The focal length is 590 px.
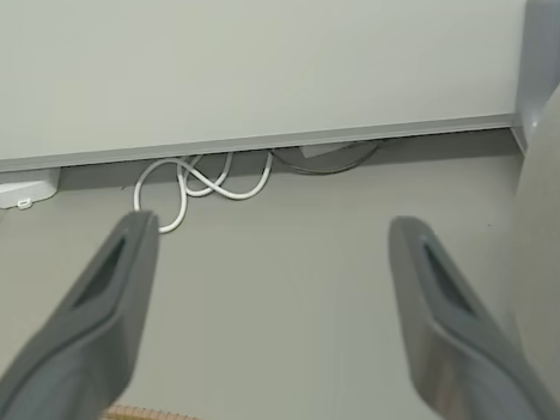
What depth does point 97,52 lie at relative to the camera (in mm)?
698

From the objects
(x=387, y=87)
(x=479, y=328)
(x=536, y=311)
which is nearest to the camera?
(x=479, y=328)

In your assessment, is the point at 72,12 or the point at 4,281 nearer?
the point at 72,12

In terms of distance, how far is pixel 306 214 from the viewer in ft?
2.50

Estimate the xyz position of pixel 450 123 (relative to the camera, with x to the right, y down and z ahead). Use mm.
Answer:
(215, -110, 739)

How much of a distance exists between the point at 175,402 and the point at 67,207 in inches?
15.15

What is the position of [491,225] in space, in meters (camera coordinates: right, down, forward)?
(0.253, 0.018, 0.701)

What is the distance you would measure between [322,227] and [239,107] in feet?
0.61

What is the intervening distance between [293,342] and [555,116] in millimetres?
355

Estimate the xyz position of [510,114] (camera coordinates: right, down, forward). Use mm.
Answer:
(286, -120, 725)

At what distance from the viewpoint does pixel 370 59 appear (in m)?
0.68

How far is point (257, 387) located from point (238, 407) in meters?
0.03

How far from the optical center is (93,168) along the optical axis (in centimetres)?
91.2

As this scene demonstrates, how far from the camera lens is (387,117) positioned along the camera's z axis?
738 mm

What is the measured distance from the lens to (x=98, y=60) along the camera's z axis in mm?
707

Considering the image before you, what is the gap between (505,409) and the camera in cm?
6.9

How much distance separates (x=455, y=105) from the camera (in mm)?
721

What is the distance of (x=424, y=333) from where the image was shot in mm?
84

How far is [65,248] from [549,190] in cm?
62.6

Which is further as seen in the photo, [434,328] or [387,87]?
[387,87]

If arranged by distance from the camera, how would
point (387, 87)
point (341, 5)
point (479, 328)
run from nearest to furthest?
point (479, 328), point (341, 5), point (387, 87)

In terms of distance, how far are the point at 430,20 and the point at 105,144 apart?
0.45 meters
